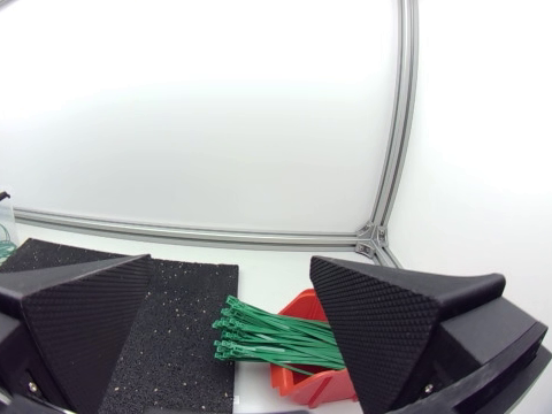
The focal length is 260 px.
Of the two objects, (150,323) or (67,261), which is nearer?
(150,323)

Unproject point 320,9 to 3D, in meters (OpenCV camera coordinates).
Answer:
(0.120, -0.438, 0.463)

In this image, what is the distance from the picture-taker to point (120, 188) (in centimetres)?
59.5

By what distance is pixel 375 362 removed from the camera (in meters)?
0.071

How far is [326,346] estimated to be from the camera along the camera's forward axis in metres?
0.344

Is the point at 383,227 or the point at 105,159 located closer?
the point at 105,159

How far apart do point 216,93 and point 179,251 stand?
38.4cm

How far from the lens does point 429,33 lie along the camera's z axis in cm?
41.8

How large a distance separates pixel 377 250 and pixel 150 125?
2.122ft

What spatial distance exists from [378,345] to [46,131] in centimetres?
81.9

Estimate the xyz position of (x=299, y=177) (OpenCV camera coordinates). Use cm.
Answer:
(5.8, -7.1, 63.8)

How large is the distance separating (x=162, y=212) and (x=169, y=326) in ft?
1.106

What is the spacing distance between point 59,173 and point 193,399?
680 mm

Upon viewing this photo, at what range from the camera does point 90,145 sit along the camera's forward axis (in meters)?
0.533

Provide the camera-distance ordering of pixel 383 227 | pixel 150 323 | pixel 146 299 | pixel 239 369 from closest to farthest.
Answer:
pixel 239 369, pixel 150 323, pixel 146 299, pixel 383 227

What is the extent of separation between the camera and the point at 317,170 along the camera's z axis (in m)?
0.636

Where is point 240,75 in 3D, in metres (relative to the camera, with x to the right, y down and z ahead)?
(-0.069, -0.287, 0.516)

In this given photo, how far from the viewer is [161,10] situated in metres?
0.419

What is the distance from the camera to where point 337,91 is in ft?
1.818

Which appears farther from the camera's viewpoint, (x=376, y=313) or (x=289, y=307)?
(x=289, y=307)

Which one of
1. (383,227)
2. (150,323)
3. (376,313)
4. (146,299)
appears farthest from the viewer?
(383,227)

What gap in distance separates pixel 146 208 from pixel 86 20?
21.10 inches

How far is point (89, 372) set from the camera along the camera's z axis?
0.055 meters
